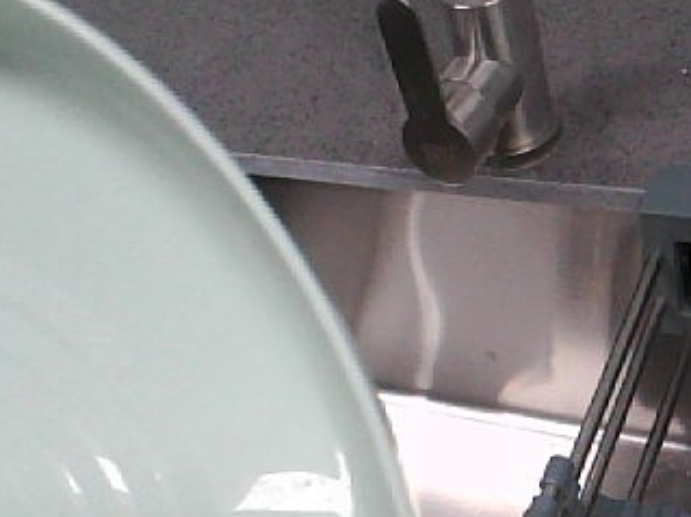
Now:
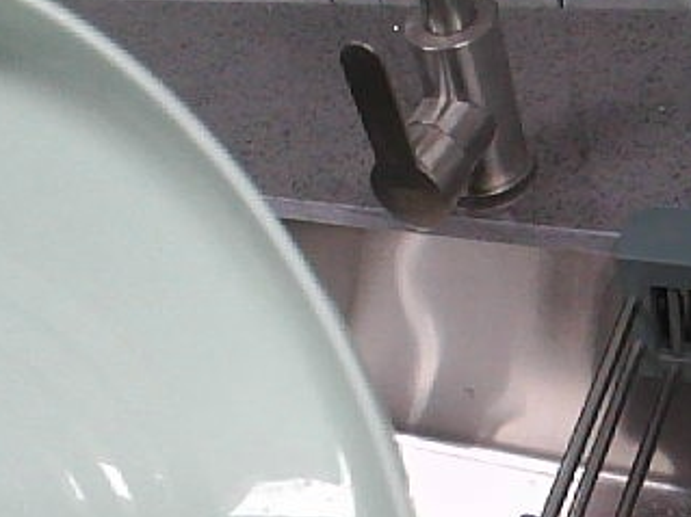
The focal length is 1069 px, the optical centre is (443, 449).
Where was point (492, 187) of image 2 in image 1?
[519, 146]
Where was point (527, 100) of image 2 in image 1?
[551, 65]
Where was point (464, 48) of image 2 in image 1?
[494, 6]
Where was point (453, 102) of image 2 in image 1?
[483, 60]
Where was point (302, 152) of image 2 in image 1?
[330, 117]
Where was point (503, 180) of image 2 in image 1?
[529, 140]
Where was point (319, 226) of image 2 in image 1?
[347, 188]
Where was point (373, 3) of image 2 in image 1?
out of view
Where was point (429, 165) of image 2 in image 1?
[461, 120]
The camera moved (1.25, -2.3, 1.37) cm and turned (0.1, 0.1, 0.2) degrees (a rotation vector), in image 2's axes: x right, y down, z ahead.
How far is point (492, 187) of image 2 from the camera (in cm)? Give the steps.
Same point in image 1: (519, 146)
Lens distortion: small
Corrected for the turn = (519, 146) rotated by (-0.1, -0.1, -0.2) degrees = (516, 148)
Disparity in y = 148 - 187 = -39 px
Pixels from centre = 148 - 449 = -301 px
Depth = (focal length · move down - pixels from centre · move ahead) / disparity = (1069 · (-2.3) - (-301) · 1.37) / (-39) = (-2458.7 - (-412.37)) / (-39) = -2046.33 / (-39) = 52.5 cm
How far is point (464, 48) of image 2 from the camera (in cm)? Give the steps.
Same point in image 1: (494, 6)
Lens distortion: small
Corrected for the turn = (494, 6) rotated by (-0.1, -0.1, -0.2) degrees = (491, 8)
Disparity in y = 8 - 48 = -40 px
Pixels from centre = 8 - 449 = -441 px
Depth = (focal length · move down - pixels from centre · move ahead) / disparity = (1069 · (-2.3) - (-441) · 1.37) / (-40) = (-2458.7 - (-604.17)) / (-40) = -1854.53 / (-40) = 46.4 cm
